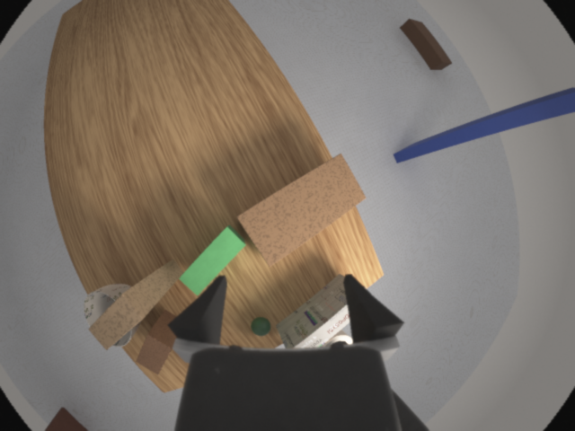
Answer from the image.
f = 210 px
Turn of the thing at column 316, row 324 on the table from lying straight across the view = 36 deg
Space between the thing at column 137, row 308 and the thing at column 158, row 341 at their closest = 3.1 cm
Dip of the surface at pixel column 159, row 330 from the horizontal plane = 90 deg
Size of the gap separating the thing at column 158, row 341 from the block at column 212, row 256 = 11.0 cm
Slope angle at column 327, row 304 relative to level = 90 deg
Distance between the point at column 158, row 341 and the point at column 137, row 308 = 13.9 cm
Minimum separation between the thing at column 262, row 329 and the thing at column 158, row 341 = 13.6 cm
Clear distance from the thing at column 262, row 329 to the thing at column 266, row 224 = 11.9 cm
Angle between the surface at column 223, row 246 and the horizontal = 0 deg
